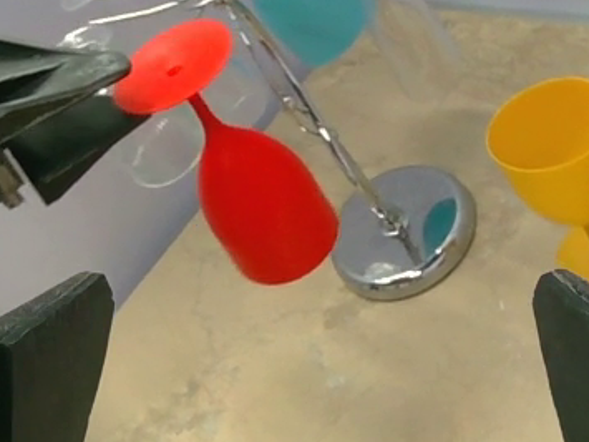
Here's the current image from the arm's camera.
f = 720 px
Looking through the camera, pixel 505,258 is about 62.8 cm away.
The camera is separated from pixel 475,147 by 72.4 cm.
Straight-line distance, pixel 526,346 to pixel 558,113: 19.0 cm.
